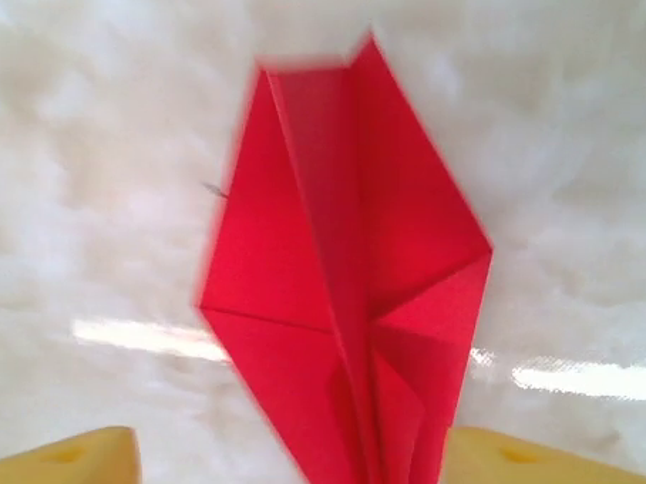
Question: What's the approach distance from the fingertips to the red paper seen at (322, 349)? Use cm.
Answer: Approx. 8.8 centimetres.

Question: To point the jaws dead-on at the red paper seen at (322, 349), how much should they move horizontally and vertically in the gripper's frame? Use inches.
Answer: Shift 0.4 inches right and 1.7 inches down.

